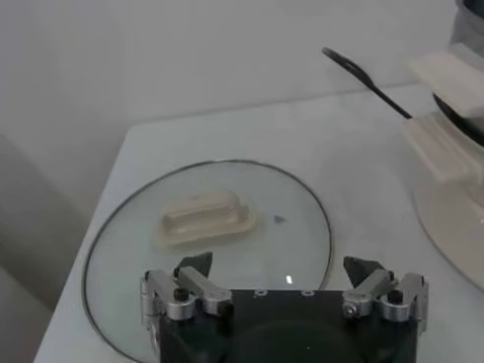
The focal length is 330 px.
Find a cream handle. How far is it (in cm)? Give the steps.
Location: (206, 217)
Edges: (159, 224), (250, 207)
Size in the image = √((250 - 159)² + (224 - 207)²) = 93 px
Physical size ≈ 9.8 cm
Distance from the camera = focal length · physical size / size in the image = 330 · 9.8 / 93 = 34.8 cm
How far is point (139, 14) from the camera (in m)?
0.479
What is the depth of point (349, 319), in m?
0.144
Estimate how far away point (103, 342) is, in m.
0.300
